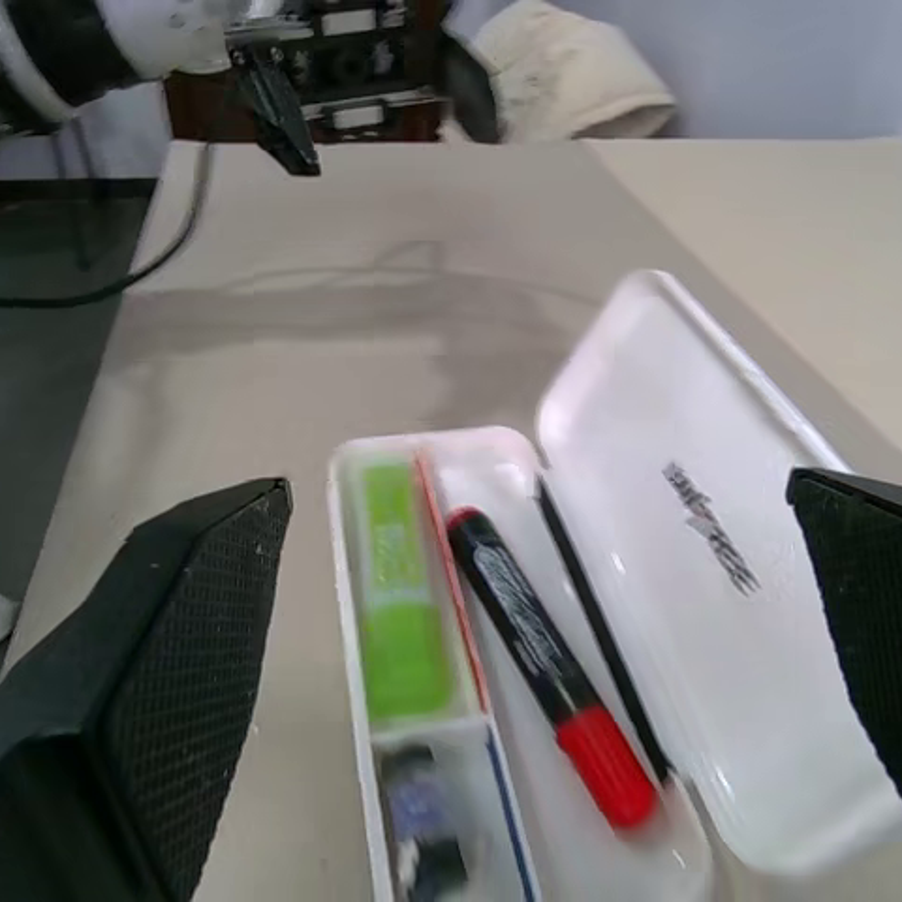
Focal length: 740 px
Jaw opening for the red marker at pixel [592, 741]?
1.7cm.
